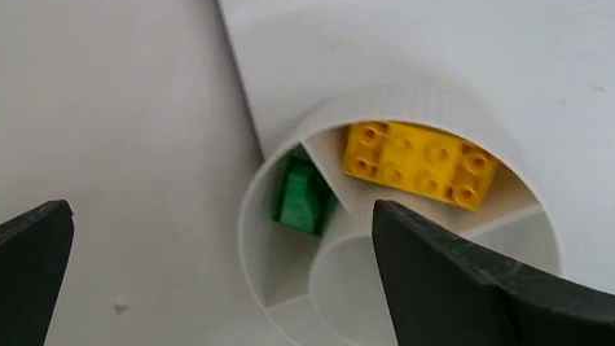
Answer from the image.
Want the yellow lego seen at 422,161 closer to the image centre? Push it from which side, right or left? right
Looking at the front of a transparency of this image, is the yellow lego seen at 422,161 on the left or right of the green lego seen at 304,204? right
